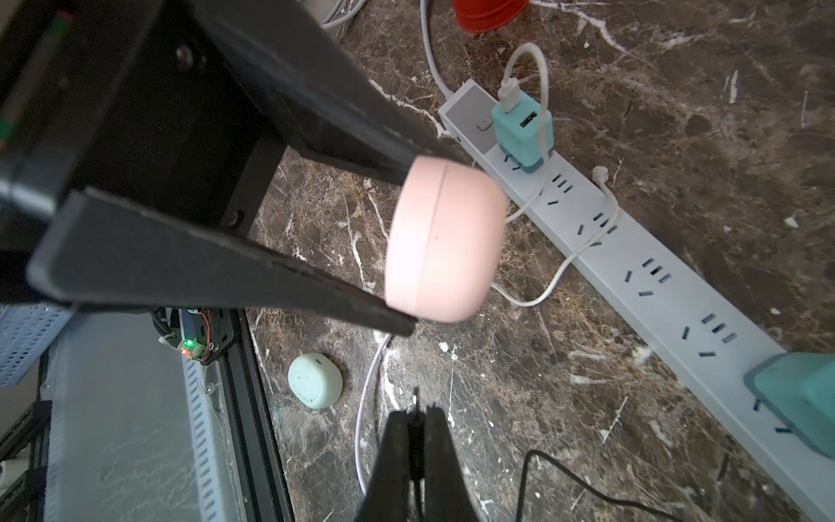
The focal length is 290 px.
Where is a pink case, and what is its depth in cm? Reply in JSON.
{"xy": [448, 225], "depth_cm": 6.5}
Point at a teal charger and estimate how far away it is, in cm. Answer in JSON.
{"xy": [517, 124], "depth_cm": 20.6}
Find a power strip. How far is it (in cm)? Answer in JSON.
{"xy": [700, 334], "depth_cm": 17.3}
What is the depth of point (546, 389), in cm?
22.6
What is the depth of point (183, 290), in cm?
6.4
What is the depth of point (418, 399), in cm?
26.2
